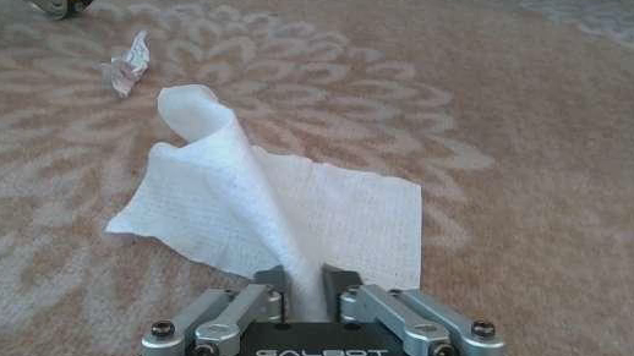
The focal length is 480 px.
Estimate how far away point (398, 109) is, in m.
0.407
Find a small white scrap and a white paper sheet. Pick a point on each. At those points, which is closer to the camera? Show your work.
Small white scrap: at (126, 66), depth ≈ 37.6 cm
White paper sheet: at (264, 192), depth ≈ 23.7 cm
Depths: 23.7 < 37.6
Closer: white paper sheet
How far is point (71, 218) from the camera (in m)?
0.263
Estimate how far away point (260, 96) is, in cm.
39.8
